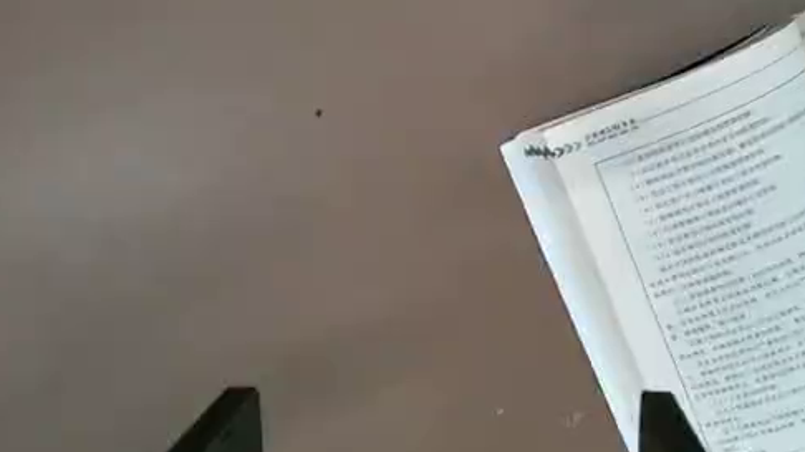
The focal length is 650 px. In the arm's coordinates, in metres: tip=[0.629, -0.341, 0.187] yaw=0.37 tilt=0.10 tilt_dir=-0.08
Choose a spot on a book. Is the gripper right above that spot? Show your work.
Book: pixel (774, 227)
Where the gripper would land: (445, 225)
Error right in the picture ≈ 0.162 m
Error up in the picture ≈ 0.005 m
Picture right, in the arm's axes = (cos(yaw), sin(yaw)) = (cos(0.37), sin(0.37)) = (0.932, 0.362)
Picture up, in the arm's axes = (-sin(yaw), cos(yaw)) = (-0.362, 0.932)
Move = error right · picture right + error up · picture up = 0.162 · (0.932, 0.362) + 0.005 · (-0.362, 0.932) = (0.149, 0.063) m
Goal = tip + move = (0.629, -0.341) + (0.149, 0.063) = (0.778, -0.278) m
Length of the move = √(0.149² + 0.063²) = 0.162 m
Lined up (within 0.02 m)? 0.162 ≥ 0.02, so no
